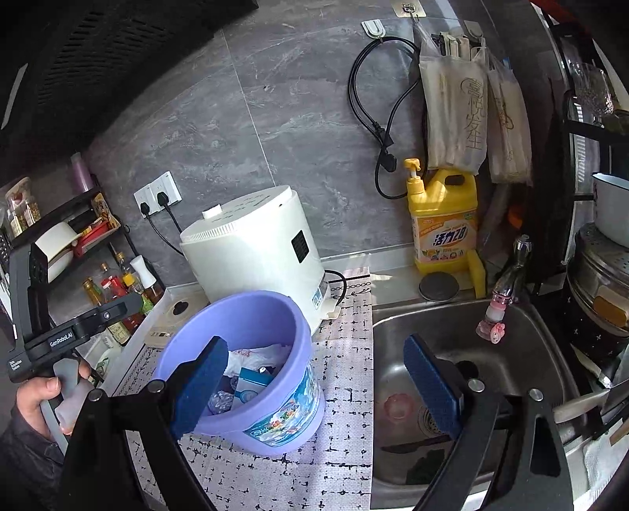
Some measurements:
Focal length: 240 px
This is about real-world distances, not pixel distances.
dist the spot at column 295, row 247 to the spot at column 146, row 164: 51.5 centimetres
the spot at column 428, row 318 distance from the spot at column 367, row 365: 15.9 centimetres
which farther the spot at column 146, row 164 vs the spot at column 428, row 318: the spot at column 146, row 164
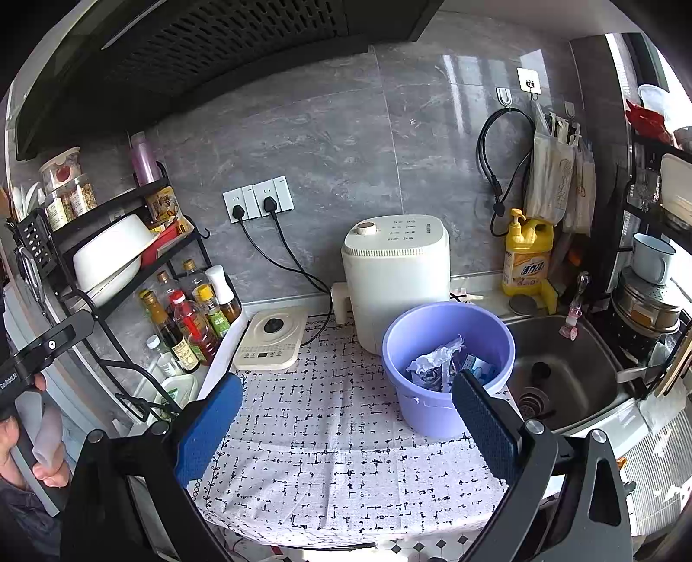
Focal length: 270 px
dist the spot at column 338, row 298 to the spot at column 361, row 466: 37.0 centimetres
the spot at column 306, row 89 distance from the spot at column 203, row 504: 86.4 centimetres
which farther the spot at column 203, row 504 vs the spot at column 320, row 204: the spot at column 320, row 204
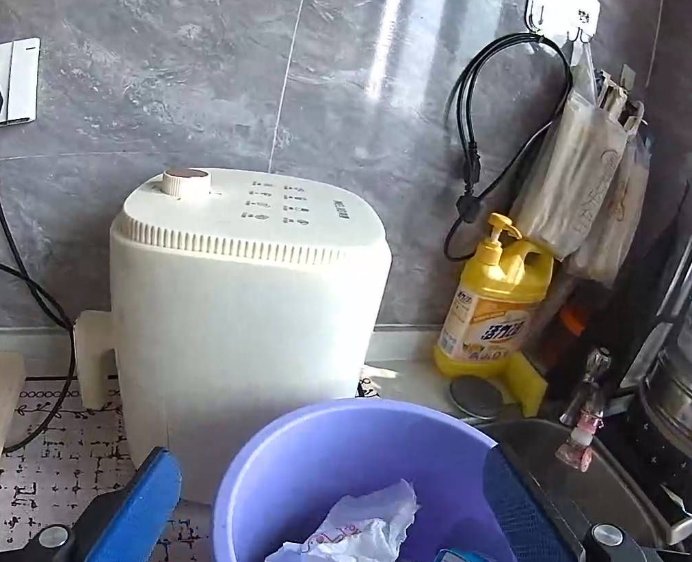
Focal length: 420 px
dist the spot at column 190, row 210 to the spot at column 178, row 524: 26.3 centimetres
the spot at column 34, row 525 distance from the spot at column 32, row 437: 9.6 centimetres
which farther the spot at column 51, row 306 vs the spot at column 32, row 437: the spot at column 51, row 306
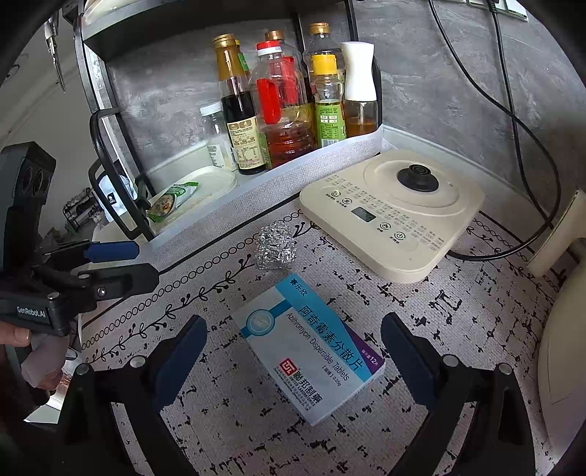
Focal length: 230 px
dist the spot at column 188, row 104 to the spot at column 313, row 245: 35.8 centimetres
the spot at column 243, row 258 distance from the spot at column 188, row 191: 16.4 centimetres
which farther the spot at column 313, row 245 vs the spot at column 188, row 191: the spot at column 188, row 191
